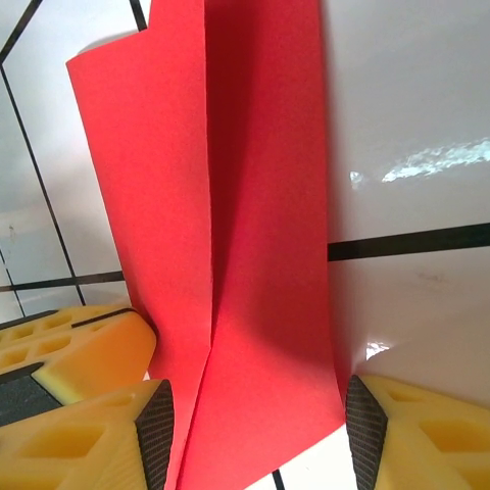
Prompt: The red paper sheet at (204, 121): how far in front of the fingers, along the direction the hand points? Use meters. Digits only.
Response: 0.034

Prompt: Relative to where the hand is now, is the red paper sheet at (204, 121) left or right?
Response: left

